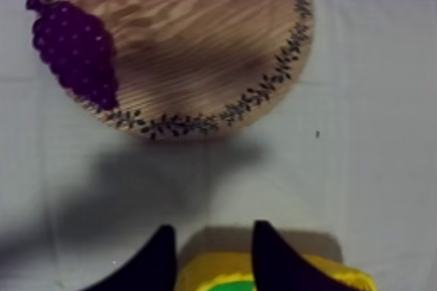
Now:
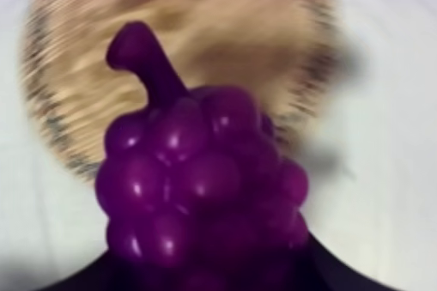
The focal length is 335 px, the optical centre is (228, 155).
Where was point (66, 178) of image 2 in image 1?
[71, 106]
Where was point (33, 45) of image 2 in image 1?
out of view
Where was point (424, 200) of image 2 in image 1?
[374, 163]
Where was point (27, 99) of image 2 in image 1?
hidden
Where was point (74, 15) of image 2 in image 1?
out of view
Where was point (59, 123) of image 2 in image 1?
hidden
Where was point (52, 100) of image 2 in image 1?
hidden
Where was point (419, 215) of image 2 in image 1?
[369, 175]
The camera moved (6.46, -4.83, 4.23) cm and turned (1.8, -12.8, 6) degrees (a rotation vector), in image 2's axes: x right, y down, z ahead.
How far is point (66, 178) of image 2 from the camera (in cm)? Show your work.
In image 1: (71, 106)
Lens distortion: too large to triangulate
Depth ≈ 29.1 cm
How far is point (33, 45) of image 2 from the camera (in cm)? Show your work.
In image 1: out of view, so can't triangulate
Depth ≈ 27.8 cm
